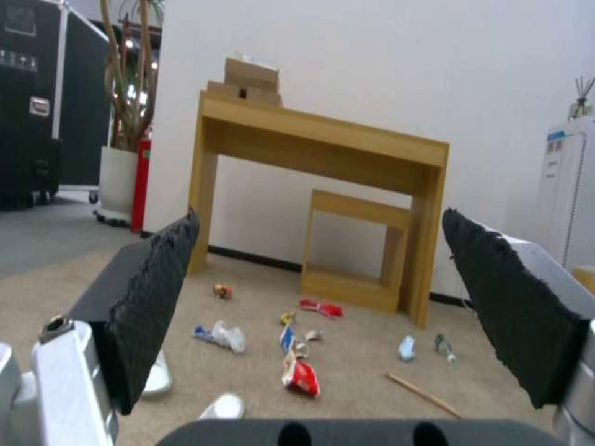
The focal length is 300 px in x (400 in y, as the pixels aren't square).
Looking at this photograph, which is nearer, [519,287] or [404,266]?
[519,287]

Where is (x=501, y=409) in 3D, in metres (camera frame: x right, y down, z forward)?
(0.695, 0.488, 1.019)

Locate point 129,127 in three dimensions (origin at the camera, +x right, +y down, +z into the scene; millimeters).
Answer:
(-1417, -583, 2499)

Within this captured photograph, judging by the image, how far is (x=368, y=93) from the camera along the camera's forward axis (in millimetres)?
2166

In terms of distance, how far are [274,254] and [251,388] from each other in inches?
54.16

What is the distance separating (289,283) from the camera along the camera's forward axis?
6.227ft

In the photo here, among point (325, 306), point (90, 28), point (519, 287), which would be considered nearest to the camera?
point (519, 287)

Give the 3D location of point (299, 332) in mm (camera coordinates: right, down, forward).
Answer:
(5, 355, 1258)

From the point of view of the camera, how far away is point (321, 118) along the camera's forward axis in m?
1.60

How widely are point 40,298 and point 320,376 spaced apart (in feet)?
3.42

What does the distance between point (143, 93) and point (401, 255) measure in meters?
2.40

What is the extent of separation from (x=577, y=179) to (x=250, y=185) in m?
1.97

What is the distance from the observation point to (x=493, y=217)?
86.56 inches

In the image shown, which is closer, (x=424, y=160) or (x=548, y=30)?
(x=424, y=160)

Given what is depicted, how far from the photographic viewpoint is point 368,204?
5.712ft

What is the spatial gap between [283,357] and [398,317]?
897 mm

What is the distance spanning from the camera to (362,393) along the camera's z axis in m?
0.95

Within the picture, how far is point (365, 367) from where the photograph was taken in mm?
1103

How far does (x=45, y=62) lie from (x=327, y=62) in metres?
2.33

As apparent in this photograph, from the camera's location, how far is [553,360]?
0.08 m

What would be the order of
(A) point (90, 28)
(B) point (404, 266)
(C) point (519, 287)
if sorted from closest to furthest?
(C) point (519, 287) < (B) point (404, 266) < (A) point (90, 28)

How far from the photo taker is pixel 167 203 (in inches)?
87.27

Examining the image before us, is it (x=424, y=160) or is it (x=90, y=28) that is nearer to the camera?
(x=424, y=160)
